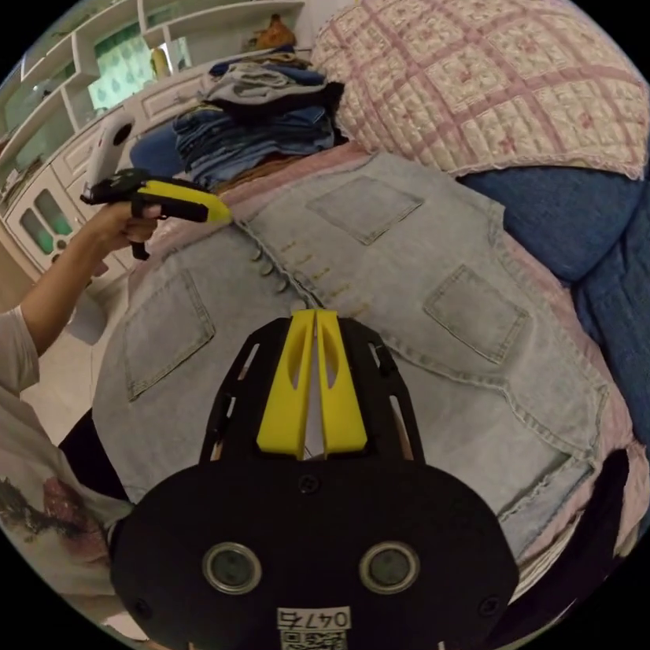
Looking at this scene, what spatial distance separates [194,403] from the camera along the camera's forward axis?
42.3 cm

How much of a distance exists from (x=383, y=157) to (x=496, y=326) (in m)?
0.813

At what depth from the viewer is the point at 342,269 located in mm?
555

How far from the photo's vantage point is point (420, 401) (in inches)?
15.51

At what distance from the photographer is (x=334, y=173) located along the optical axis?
2.690ft

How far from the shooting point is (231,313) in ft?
1.716

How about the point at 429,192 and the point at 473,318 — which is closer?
the point at 473,318

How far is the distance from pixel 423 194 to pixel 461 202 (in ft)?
0.456

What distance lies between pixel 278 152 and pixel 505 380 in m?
1.278

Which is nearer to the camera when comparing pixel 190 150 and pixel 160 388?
pixel 160 388

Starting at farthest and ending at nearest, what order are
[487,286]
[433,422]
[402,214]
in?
[402,214] → [487,286] → [433,422]

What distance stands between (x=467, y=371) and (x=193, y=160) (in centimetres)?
137.6

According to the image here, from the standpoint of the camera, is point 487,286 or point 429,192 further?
point 429,192

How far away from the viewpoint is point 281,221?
2.227ft

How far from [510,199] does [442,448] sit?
73.1cm

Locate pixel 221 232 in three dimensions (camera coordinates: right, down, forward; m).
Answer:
(-0.363, -0.320, 0.693)

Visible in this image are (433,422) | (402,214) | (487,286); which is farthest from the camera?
(402,214)

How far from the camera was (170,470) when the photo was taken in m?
0.352

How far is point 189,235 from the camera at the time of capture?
0.730 m

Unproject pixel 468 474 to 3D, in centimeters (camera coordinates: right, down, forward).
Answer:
(26.1, 27.6, 30.4)

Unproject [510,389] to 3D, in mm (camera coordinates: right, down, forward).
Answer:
(383, 137, 356)

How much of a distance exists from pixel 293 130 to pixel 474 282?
103.6cm

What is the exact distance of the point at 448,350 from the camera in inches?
16.96
